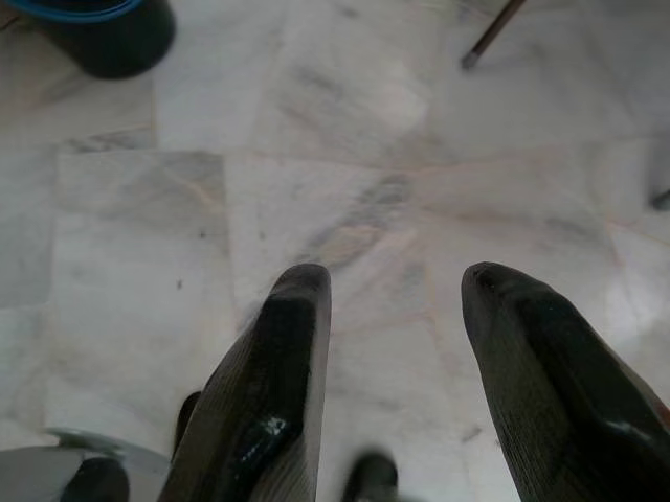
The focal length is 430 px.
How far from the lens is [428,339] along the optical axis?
67.3cm

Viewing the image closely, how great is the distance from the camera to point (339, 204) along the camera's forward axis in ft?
2.442

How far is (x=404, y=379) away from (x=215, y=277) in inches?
14.04

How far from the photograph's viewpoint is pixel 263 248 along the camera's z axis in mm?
733

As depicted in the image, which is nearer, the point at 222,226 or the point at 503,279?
the point at 503,279

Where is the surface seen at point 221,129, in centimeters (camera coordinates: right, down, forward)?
(-21.9, -22.9, 81.5)

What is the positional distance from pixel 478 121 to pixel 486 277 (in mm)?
809

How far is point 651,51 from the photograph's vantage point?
33.32 inches

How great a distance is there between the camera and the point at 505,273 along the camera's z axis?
0.086 meters

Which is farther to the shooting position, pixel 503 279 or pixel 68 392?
pixel 68 392

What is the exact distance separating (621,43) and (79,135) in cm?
111.6

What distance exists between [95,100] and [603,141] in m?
1.024

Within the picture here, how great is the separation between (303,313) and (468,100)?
85.6cm

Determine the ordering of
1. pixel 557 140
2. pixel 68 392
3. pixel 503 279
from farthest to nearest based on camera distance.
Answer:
1. pixel 557 140
2. pixel 68 392
3. pixel 503 279

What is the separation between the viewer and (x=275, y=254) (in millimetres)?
728

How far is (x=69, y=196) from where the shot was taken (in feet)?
2.688

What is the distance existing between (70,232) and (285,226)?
0.416 m

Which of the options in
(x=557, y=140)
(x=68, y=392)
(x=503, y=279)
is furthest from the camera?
(x=557, y=140)

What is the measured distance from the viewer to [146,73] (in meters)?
0.868

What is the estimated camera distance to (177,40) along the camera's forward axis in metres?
0.877

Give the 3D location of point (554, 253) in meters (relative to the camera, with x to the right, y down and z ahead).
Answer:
(0.383, 0.011, 0.731)

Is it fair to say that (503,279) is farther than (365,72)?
No

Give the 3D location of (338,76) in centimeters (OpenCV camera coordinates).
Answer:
(0.8, -33.5, 82.6)
